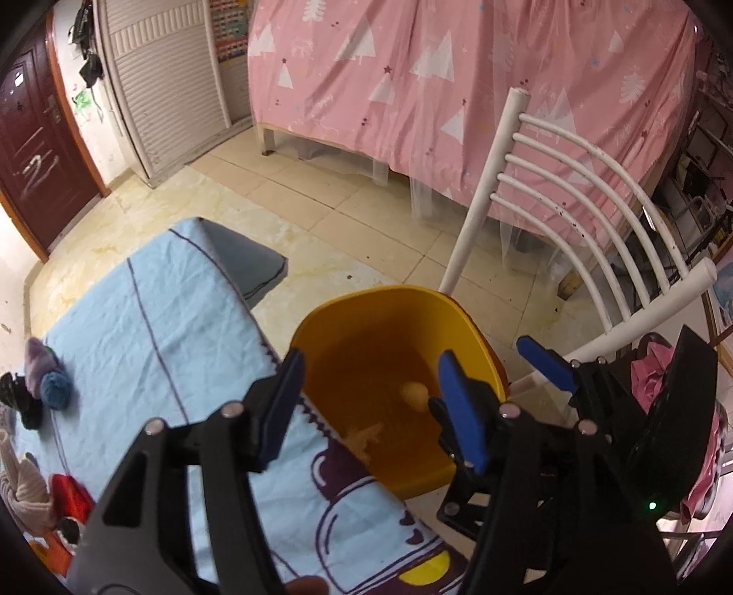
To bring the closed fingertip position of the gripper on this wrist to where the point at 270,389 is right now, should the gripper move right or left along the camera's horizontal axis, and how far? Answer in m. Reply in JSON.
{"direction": "left", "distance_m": 0.034}

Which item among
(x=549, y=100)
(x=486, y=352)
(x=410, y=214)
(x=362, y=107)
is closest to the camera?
(x=486, y=352)

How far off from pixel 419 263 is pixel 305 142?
42.81 inches

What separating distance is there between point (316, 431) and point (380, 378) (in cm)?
31.7

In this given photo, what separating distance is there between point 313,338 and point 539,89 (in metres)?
1.167

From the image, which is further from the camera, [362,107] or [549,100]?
[362,107]

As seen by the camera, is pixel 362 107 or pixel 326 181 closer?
pixel 362 107

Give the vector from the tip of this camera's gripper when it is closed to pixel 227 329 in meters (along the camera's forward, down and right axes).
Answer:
(0.046, -0.006, -0.099)

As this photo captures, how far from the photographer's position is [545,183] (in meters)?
0.864

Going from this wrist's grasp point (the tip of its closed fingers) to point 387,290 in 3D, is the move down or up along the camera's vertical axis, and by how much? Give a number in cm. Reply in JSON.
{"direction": "up", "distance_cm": 3.3}

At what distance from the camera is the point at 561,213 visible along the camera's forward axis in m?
0.318

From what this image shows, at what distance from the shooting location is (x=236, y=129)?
5.971ft

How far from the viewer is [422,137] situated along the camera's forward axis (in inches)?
39.86

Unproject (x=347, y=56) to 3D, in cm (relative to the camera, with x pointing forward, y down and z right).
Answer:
(92.8, -102.7, -10.4)

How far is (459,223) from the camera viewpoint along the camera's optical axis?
129.7 centimetres

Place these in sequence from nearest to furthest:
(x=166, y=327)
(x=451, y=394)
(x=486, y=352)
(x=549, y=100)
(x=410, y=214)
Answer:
(x=451, y=394)
(x=166, y=327)
(x=486, y=352)
(x=549, y=100)
(x=410, y=214)

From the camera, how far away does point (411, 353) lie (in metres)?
0.433

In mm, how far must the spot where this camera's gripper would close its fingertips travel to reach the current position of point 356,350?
289

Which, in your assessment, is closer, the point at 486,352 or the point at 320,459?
the point at 320,459

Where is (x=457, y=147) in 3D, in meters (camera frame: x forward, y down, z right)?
(0.958, -0.546, 0.335)

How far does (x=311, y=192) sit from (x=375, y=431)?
4.245 feet

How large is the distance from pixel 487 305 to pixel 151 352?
1.127 m

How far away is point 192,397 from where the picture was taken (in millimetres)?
147

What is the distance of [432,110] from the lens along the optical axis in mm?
930

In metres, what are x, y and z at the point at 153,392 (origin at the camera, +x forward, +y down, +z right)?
(0.145, 0.073, -0.153)

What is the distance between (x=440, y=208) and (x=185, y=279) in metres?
1.218

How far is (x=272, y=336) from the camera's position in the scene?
98.0 centimetres
